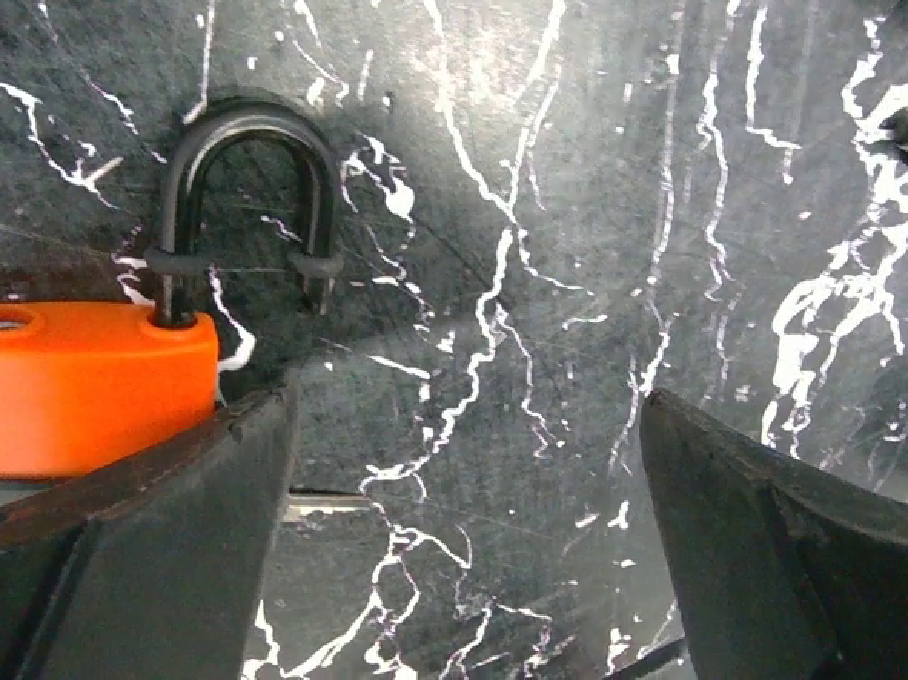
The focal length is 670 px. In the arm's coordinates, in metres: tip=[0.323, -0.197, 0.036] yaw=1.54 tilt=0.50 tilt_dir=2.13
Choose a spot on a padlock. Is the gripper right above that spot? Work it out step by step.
Padlock: pixel (79, 379)
Going straight down, the gripper lands at: (432, 345)
Gap right in the image ≈ -0.070 m
Gap up in the image ≈ 0.028 m (measured parallel to the ground, though from here the point appears below the landing spot)
Image right, in the arm's axes = (cos(yaw), sin(yaw)) = (cos(1.54), sin(1.54)) = (0.031, 1.000)
Image up, in the arm's axes = (-sin(yaw), cos(yaw)) = (-1.000, 0.031)
Move = gap right · image right + gap up · image up = -0.070 · (0.031, 1.000) + 0.028 · (-1.000, 0.031) = (-0.030, -0.069) m
New position = tip + move = (0.323, -0.197) + (-0.030, -0.069) = (0.293, -0.266) m
Length of the move = √((-0.030)² + (-0.069)²) = 0.075 m
Lined up (within 0.02 m)? 0.075 ≥ 0.02, so no
